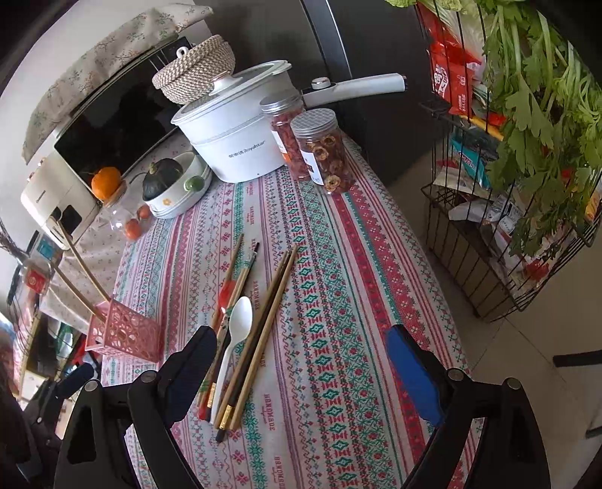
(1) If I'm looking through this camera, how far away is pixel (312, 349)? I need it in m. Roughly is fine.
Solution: approximately 0.22 meters
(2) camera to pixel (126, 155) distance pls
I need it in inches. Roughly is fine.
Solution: approximately 17 inches
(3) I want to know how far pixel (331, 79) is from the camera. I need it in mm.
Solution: approximately 406 millimeters
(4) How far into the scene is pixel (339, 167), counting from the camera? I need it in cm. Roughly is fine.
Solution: approximately 29 centimeters
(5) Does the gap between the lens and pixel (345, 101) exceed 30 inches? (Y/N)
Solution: N
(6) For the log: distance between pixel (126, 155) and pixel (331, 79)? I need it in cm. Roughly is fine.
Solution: approximately 55 centimeters
